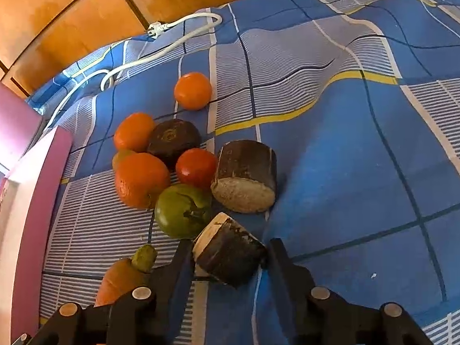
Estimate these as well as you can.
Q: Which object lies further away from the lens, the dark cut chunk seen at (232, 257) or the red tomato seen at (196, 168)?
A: the red tomato
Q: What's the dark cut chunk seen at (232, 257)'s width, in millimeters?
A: ~32 mm
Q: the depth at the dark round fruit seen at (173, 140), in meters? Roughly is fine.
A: ~0.18 m
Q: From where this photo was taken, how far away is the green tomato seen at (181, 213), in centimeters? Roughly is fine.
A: ~13 cm
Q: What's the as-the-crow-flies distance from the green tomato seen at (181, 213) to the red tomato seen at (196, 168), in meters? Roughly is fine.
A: ~0.03 m
